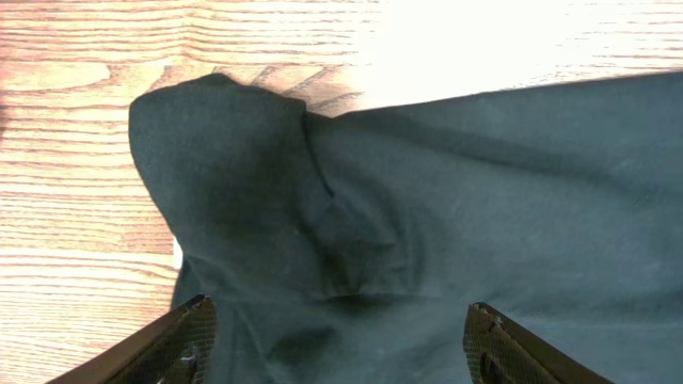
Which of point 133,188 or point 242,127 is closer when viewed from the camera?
point 242,127

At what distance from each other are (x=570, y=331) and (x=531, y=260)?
5.6 centimetres

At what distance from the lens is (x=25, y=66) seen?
0.210 m

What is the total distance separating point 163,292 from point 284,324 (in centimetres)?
8.7

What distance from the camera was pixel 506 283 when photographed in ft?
0.712

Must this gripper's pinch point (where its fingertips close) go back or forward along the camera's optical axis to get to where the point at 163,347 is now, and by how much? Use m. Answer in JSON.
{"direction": "back", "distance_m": 0.025}

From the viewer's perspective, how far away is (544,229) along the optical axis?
207 millimetres

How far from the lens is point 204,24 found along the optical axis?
0.653ft

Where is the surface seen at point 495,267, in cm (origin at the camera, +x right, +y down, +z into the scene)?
(9.5, 4.6, 21.4)

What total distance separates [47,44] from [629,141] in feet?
1.144

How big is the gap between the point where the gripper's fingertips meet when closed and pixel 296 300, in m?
0.136

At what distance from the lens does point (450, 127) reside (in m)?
0.203

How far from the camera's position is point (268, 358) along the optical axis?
0.774ft

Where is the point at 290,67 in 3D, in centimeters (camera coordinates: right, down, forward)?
(-3.0, -7.3, 20.1)

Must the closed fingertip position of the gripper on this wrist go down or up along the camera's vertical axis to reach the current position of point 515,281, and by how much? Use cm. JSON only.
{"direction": "down", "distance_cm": 2.2}

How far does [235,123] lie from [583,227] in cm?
21.6

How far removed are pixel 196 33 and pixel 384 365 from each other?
0.239 meters

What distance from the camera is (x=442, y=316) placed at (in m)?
0.223

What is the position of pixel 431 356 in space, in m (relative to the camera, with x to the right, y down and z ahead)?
(0.059, 0.109, 0.230)

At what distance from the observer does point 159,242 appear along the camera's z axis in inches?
9.07

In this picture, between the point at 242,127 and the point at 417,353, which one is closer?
the point at 242,127

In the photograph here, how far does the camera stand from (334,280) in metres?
0.220

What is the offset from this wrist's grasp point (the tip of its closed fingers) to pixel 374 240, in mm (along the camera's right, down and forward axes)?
(20, -4, 120)

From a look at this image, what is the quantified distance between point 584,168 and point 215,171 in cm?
21.8

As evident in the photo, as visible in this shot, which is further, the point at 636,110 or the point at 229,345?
the point at 229,345
